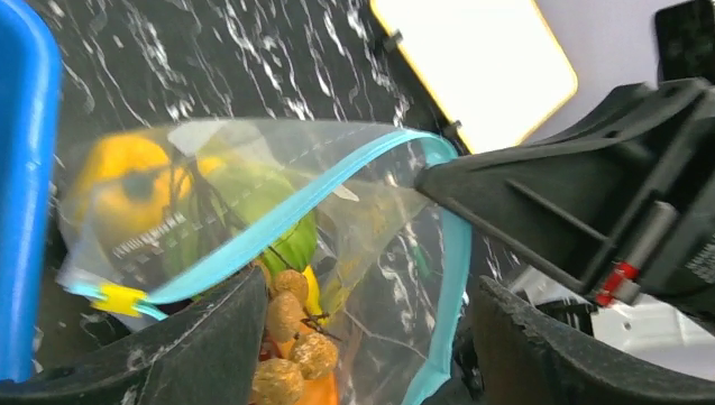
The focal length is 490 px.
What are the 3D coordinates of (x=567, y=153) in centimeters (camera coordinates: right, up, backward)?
(8.7, 2.0, -19.8)

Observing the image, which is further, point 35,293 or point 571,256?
point 35,293

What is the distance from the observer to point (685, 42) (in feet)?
0.751

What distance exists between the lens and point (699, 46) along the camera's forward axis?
22.3cm

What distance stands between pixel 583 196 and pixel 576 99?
2.076ft

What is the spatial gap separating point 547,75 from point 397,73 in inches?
9.07

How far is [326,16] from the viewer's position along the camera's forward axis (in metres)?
0.622

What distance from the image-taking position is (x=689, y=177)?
7.74 inches

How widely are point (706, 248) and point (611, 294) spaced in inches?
2.01

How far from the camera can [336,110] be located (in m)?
0.585

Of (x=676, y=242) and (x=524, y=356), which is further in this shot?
(x=676, y=242)

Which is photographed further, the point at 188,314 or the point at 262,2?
the point at 262,2

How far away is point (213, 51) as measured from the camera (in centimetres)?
49.6

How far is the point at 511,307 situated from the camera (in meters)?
0.107

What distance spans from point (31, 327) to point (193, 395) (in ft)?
0.605

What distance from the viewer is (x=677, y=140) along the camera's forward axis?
192mm

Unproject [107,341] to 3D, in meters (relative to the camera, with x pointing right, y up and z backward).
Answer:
(-0.184, -0.103, -0.357)

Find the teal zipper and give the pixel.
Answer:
(449,283)
